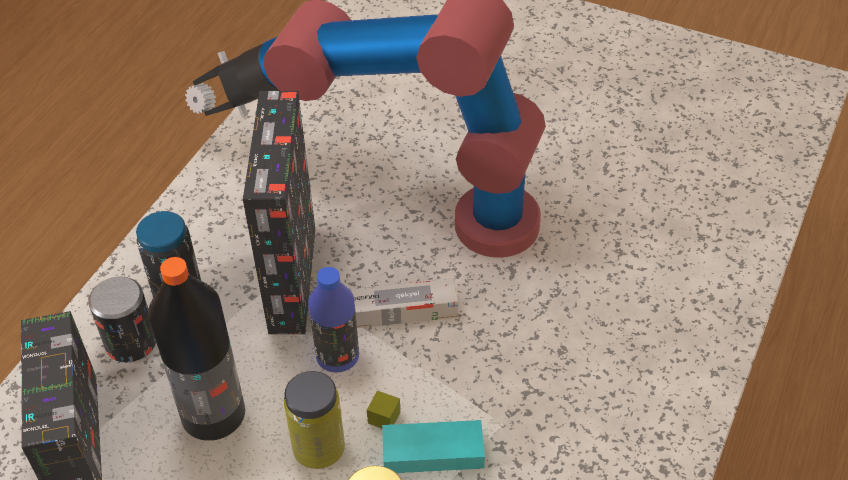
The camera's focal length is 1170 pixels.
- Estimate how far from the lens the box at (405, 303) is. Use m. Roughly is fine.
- roughly 1.7 meters
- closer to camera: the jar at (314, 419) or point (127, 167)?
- the jar at (314, 419)
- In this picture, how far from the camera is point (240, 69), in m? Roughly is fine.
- roughly 1.7 meters
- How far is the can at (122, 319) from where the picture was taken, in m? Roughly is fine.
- roughly 1.6 meters
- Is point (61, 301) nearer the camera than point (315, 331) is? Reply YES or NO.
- NO
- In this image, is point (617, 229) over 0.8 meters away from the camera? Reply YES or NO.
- YES
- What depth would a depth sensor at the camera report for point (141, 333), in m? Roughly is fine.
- roughly 1.6 meters
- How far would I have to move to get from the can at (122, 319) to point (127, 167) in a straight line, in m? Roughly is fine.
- roughly 1.4 meters
